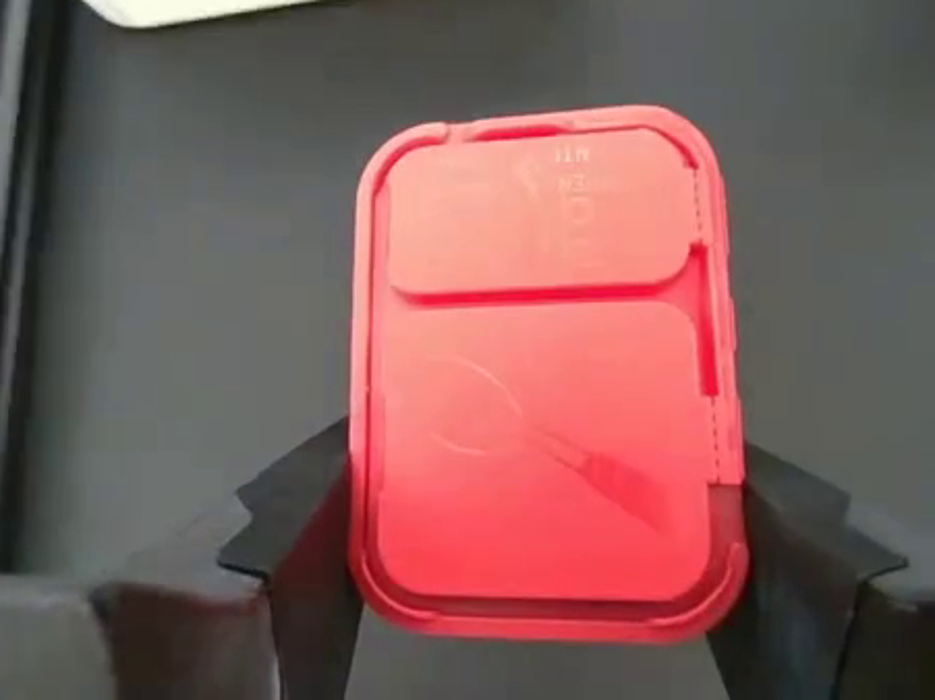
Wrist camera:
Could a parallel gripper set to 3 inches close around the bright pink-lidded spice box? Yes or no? yes
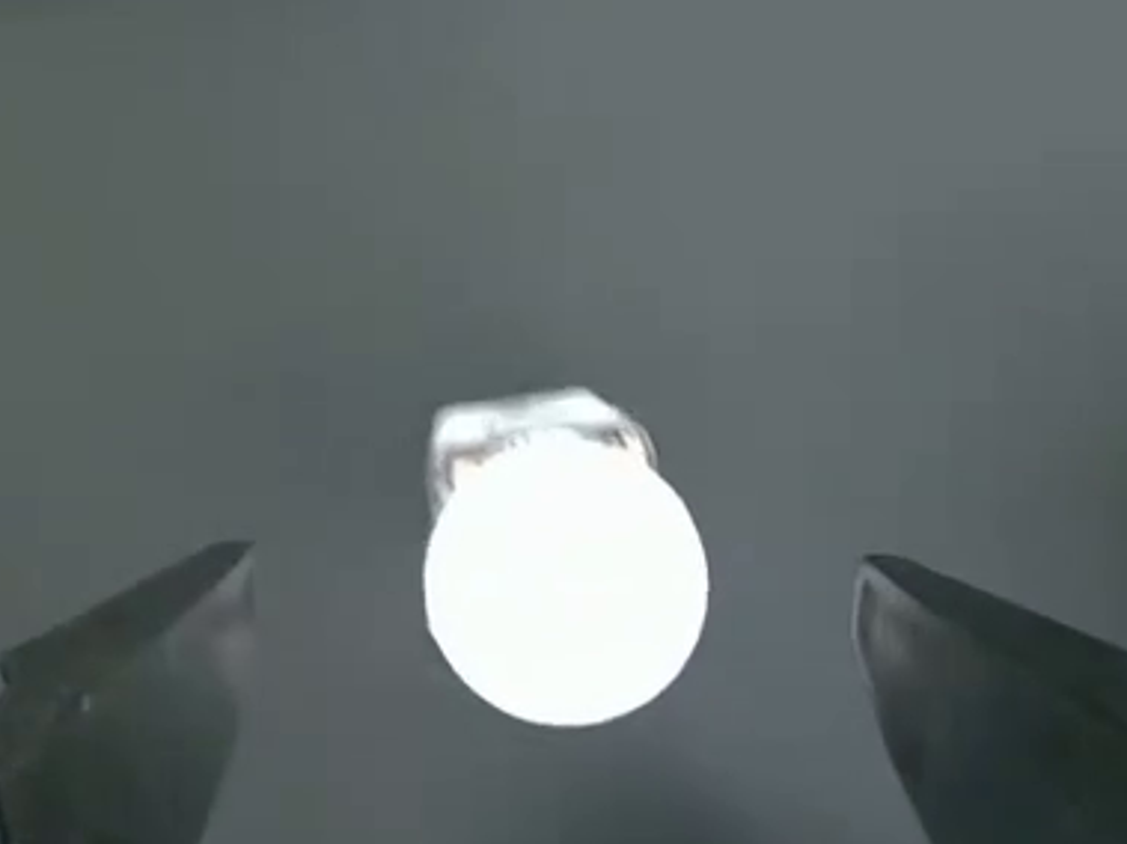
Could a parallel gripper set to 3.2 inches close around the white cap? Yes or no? yes
